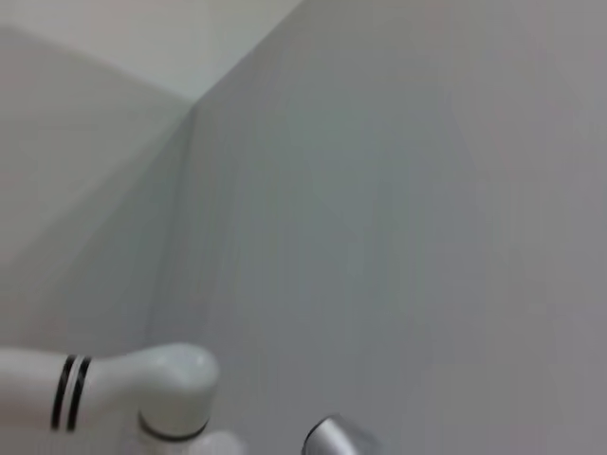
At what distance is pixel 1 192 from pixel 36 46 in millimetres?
434

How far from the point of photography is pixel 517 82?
778mm

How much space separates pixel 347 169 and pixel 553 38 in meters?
0.429

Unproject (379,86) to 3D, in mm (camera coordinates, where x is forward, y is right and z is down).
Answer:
(1054, 128, -261)

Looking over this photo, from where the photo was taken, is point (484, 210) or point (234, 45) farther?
point (234, 45)

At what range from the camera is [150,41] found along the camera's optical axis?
6.076ft

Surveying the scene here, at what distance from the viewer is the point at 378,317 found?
2.923ft

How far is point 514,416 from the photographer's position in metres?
0.667

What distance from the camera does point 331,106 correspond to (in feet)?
3.899

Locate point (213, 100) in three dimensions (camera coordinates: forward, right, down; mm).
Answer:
(1829, -305, -407)

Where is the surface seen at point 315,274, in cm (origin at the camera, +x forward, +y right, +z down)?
(107.3, 1.0, 8.6)

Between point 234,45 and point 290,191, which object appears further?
point 234,45

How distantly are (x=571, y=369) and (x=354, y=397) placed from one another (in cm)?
35.5

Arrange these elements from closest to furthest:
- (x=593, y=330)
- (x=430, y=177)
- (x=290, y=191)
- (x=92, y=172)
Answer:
(x=593, y=330) → (x=430, y=177) → (x=290, y=191) → (x=92, y=172)

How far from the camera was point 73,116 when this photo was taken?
1.694 meters

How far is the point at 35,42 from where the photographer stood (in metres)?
1.653

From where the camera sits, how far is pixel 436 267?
2.676 feet

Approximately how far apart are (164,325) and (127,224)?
1.120 ft

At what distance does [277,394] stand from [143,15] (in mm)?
1339

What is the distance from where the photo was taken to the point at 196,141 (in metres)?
1.860

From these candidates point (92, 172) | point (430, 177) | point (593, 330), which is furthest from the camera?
point (92, 172)

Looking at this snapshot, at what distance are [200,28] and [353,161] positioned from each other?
1.140 m
